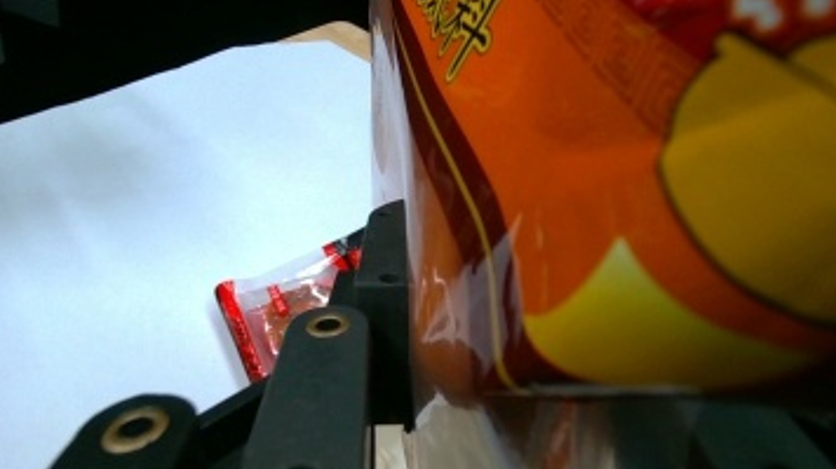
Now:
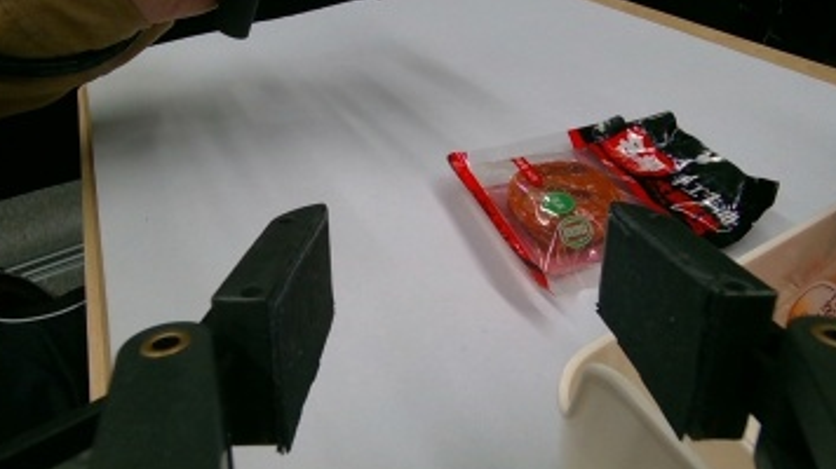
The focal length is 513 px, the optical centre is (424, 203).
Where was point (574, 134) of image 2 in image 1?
[328, 248]
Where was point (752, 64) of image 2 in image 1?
hidden
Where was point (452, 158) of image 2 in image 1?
[219, 289]
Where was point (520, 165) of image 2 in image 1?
[273, 294]
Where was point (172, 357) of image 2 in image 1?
on the gripper
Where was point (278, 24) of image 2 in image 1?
[76, 111]
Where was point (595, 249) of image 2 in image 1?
hidden
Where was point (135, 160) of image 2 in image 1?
out of view
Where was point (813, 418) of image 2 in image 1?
on the gripper
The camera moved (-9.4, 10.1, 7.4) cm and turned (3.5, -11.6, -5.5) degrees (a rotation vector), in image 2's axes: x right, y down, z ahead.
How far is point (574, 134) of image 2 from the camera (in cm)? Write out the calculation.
Same point in image 1: (328, 248)
Lens distortion: small
Corrected for the turn = (328, 248) rotated by (-3.5, 11.6, 5.5) degrees = (427, 274)
Parallax in x = 427 − 574 = -147 px
Pixels from centre = 427 − 424 = 3 px
Depth = (focal length × move right − pixels from centre × move ahead) ÷ parallax = (513 × (-9.4) − 3 × 7.4) ÷ (-147) = (-4822.2 − 22.2) ÷ (-147) = -4844.4 ÷ (-147) = 33.0 cm
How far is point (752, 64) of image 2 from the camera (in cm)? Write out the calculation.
Same point in image 1: hidden, so can't triangulate
Depth by eye ≈ 41.9 cm
